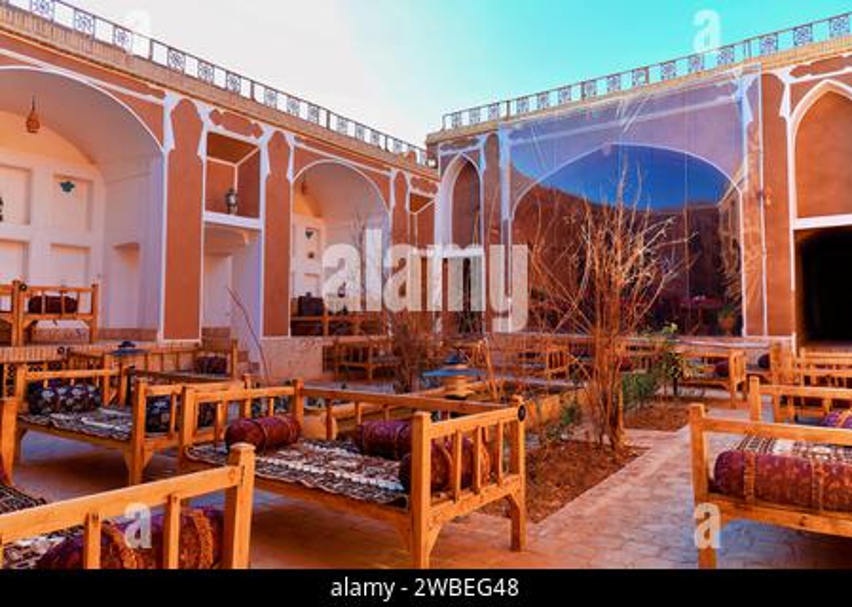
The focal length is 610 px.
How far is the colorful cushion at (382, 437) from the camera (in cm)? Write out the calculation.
Opposite edges: (353, 439), (411, 439)
True span ~ 32.8 cm
Apparent span = 411 - 353 = 58 px
Depth = focal length * true span / apparent span = 610 * 32.8 / 58 = 345.0 cm
